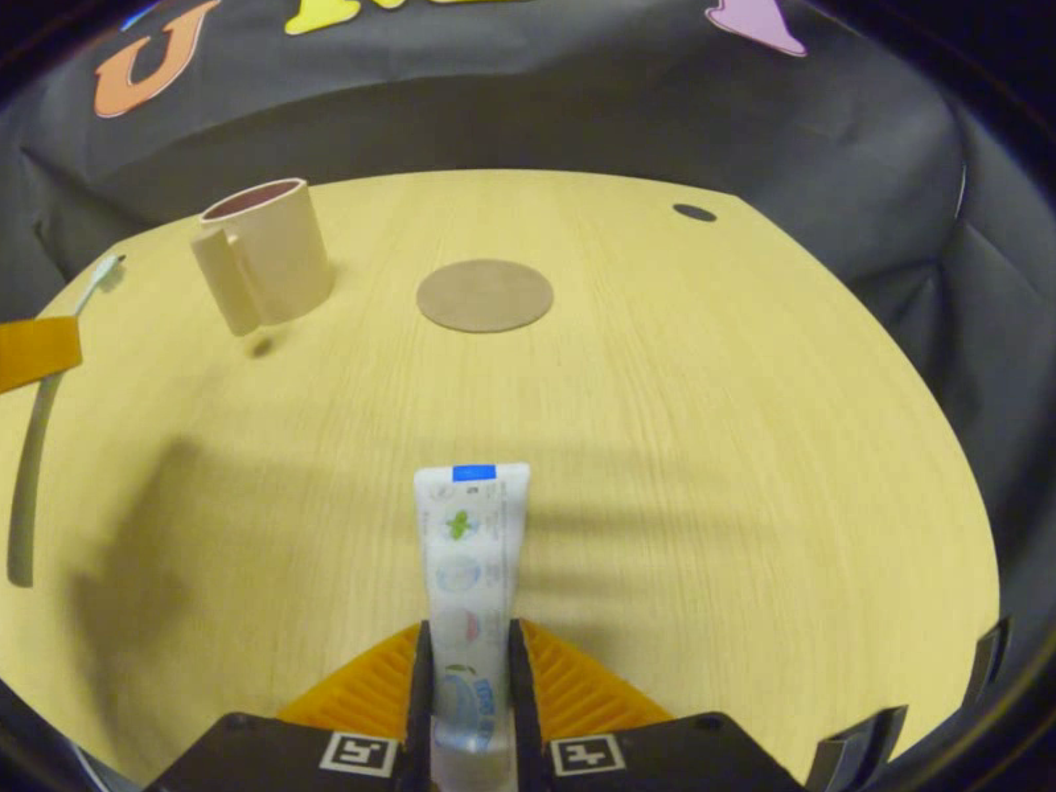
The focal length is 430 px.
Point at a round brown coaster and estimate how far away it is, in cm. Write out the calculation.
Position in the image: (484, 295)
Opposite edges: (416, 296), (553, 296)
Span in the image = 553 - 416 = 137 px
Physical span: about 9.1 cm
Distance = focal length * physical span / span in the image = 430 * 9.1 / 137 = 28.6 cm
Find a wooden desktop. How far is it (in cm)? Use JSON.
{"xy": [755, 483], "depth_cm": 17.9}
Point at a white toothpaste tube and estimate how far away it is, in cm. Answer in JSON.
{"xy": [469, 549], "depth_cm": 13.2}
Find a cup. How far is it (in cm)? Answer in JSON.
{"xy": [266, 251], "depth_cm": 21.3}
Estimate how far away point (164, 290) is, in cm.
32.2
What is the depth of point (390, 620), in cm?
15.0
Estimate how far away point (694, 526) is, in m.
0.169
